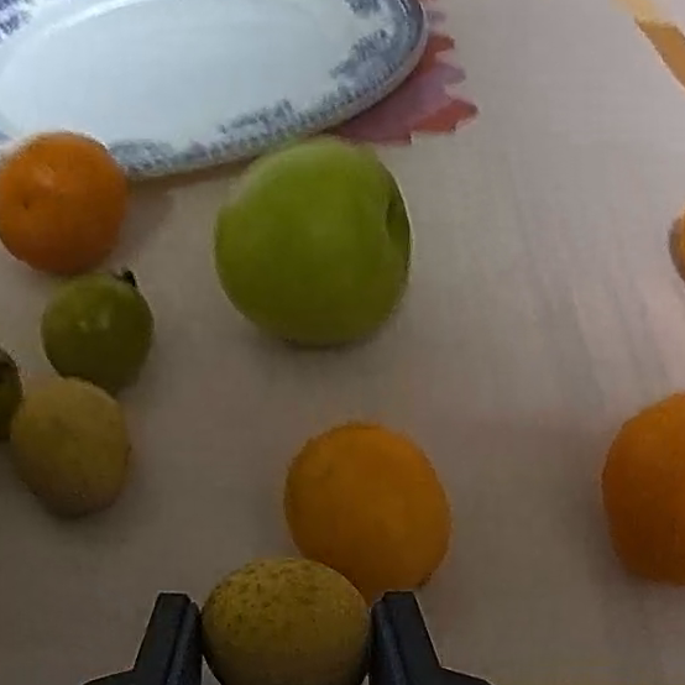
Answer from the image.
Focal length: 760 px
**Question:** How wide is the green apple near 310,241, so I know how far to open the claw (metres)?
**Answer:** 0.046

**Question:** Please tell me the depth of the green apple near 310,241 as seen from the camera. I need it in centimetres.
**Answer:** 16.4

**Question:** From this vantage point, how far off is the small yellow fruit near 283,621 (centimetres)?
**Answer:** 10.6

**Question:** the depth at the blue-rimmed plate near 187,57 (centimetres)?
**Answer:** 29.1

